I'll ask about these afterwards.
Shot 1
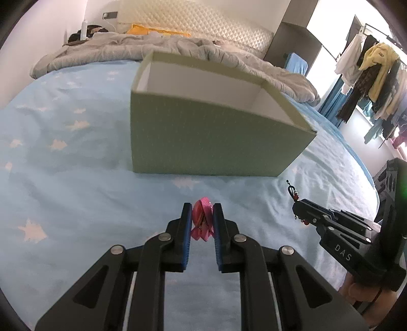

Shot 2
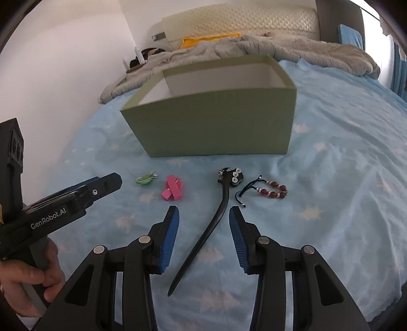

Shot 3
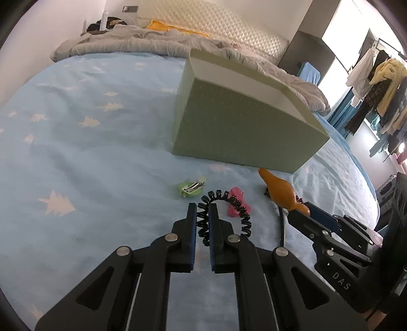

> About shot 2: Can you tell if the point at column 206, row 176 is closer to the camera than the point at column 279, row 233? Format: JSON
{"value": false}
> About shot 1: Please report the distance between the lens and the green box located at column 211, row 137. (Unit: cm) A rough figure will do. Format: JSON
{"value_cm": 15}
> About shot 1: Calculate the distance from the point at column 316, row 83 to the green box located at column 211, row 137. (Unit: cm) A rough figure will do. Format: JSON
{"value_cm": 219}
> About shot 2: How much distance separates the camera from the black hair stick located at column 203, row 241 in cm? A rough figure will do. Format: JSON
{"value_cm": 15}
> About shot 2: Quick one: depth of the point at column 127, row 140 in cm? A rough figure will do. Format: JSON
{"value_cm": 34}
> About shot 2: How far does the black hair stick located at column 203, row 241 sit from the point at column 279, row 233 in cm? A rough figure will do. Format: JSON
{"value_cm": 8}
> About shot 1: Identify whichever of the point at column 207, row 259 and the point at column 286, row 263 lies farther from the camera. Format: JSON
{"value": "point at column 207, row 259"}
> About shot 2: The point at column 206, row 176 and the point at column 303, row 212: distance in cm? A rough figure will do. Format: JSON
{"value_cm": 13}
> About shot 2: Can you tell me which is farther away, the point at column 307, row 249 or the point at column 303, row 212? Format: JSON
{"value": "point at column 303, row 212"}
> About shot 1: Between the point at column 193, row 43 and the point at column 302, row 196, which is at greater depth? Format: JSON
{"value": "point at column 193, row 43"}
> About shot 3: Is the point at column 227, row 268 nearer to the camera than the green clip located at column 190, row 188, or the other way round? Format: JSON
{"value": "point at column 227, row 268"}
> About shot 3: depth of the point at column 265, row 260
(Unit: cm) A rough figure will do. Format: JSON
{"value_cm": 6}
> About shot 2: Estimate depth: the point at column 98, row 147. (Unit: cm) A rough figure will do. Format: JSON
{"value_cm": 37}
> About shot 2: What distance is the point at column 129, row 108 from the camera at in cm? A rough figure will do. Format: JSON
{"value_cm": 19}
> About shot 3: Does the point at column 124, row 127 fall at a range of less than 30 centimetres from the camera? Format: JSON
{"value": true}
